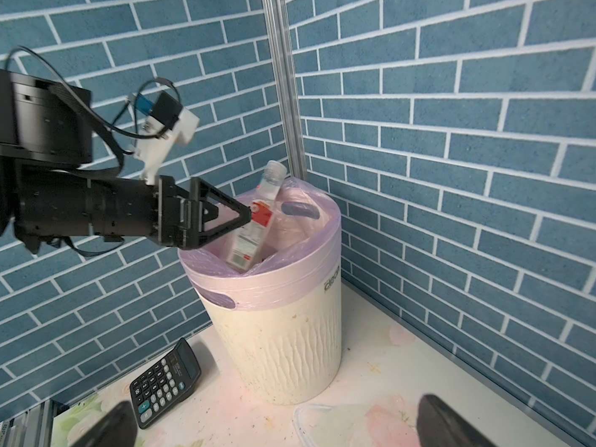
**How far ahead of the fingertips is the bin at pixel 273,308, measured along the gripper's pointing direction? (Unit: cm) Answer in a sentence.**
The forward offset of the bin at pixel 273,308 from the gripper's fingertips along the gripper's pointing direction is 24.7 cm.

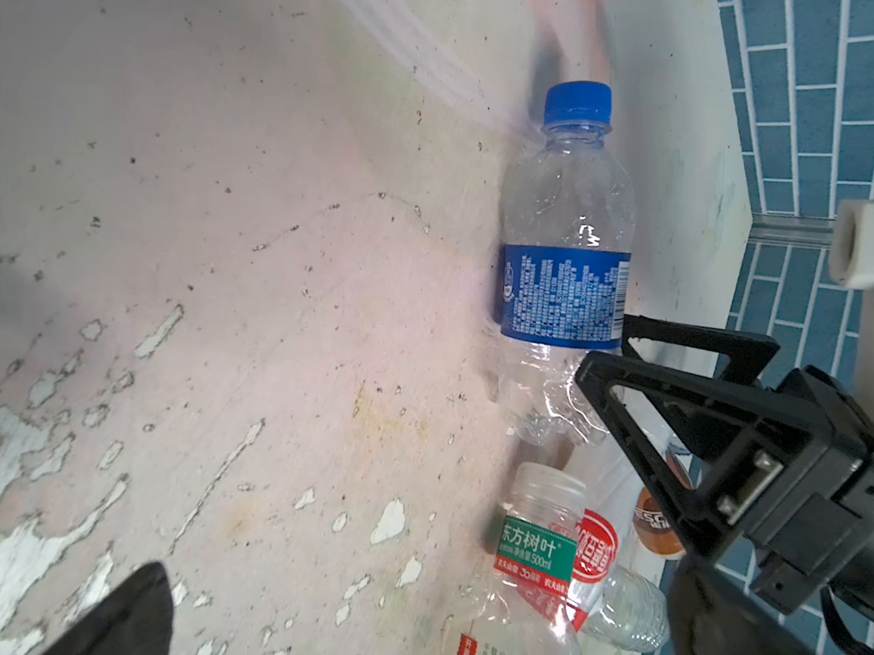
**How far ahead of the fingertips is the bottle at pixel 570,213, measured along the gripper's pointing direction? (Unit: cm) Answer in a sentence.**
The forward offset of the bottle at pixel 570,213 from the gripper's fingertips along the gripper's pointing direction is 15.9 cm.

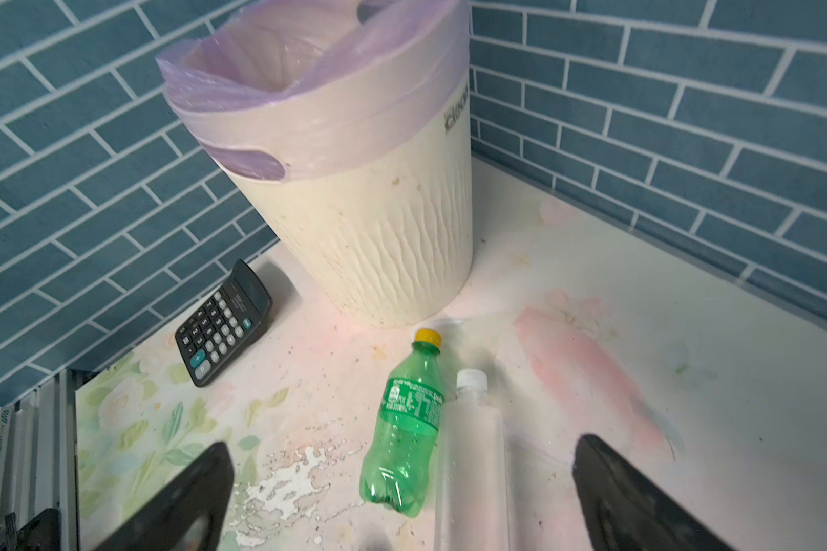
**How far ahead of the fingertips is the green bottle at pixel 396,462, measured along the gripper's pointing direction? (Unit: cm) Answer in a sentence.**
The forward offset of the green bottle at pixel 396,462 from the gripper's fingertips along the gripper's pointing direction is 13.5 cm.

